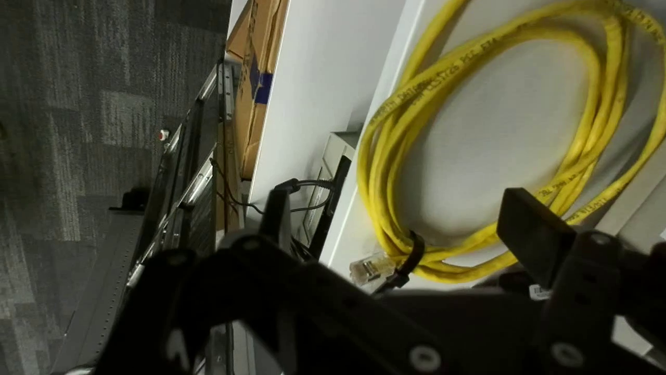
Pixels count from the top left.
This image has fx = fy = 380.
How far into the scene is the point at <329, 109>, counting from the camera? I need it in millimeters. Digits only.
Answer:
580
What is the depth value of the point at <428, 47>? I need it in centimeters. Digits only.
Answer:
18.8
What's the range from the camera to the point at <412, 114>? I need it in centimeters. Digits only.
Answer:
19.3
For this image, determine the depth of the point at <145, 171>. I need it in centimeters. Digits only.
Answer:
160.1
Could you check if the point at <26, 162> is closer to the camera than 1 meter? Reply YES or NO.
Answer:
NO
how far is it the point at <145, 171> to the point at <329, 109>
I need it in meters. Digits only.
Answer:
1.286
